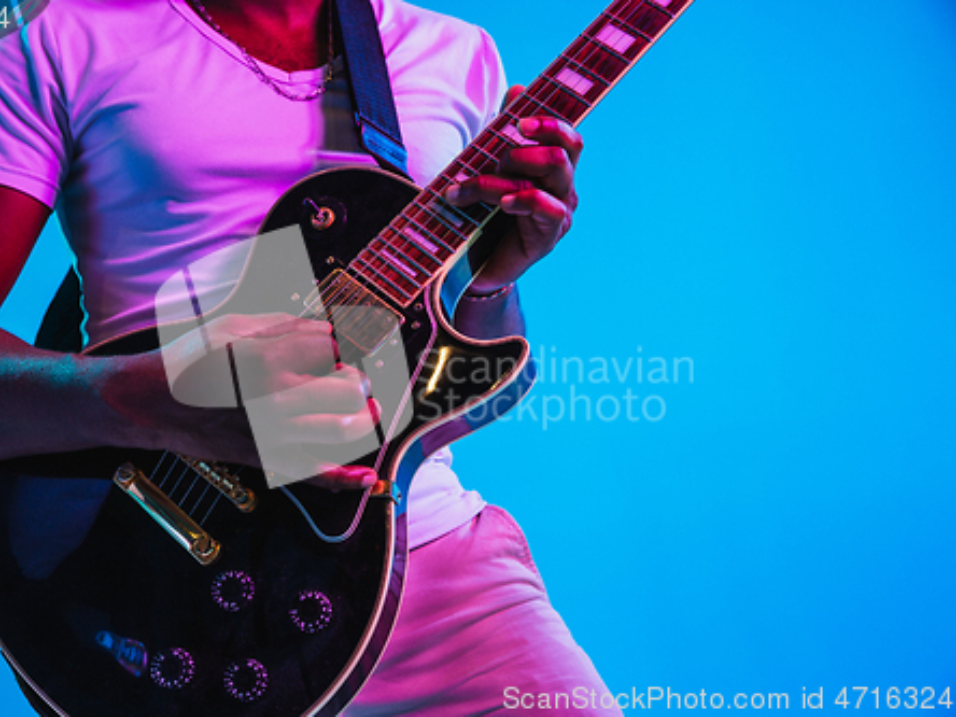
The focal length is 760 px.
Ignore everything else; how wide is the guitar body, in centimetres?
Answer:
30.4 cm
how far between the guitar body seen at x=270, y=556 and the guitar bridge seen at x=166, y=513
Report lengths in centimetres.
Answer:
8.3 cm
how long is the guitar body actually, not in the image
Report lengths in centimetres.
Answer:
42.8 cm
Check the length of the guitar bridge seen at x=166, y=513. Report lengths in centimetres.
Answer:
9.6 cm
